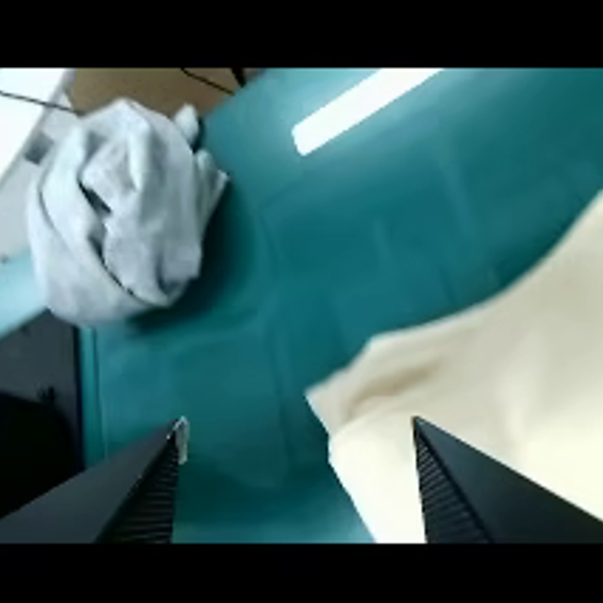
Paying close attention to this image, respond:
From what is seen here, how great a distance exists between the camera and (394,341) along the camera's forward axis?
355mm

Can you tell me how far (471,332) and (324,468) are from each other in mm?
108

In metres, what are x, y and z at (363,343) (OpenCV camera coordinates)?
(0.036, 0.025, 0.376)

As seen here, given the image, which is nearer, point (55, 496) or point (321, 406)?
point (55, 496)

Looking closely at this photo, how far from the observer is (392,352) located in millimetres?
354

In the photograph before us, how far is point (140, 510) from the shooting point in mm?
129

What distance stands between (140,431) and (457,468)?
0.35m

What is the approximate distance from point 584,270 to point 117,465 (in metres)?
0.25

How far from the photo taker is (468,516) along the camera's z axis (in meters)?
0.13

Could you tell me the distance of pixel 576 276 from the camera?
1.036 ft

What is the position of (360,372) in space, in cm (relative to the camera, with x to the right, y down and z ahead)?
(3.3, 3.9, 35.9)

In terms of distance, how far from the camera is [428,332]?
0.35m

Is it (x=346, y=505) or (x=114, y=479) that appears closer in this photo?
(x=114, y=479)

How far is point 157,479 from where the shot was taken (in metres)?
0.14

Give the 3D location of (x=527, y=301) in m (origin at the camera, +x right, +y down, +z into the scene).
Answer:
(0.110, 0.000, 0.326)

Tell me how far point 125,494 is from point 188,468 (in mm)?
300

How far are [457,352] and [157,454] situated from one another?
0.743ft

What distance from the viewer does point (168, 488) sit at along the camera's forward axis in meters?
0.15

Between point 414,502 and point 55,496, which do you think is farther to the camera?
point 414,502

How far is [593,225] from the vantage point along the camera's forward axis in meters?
0.32
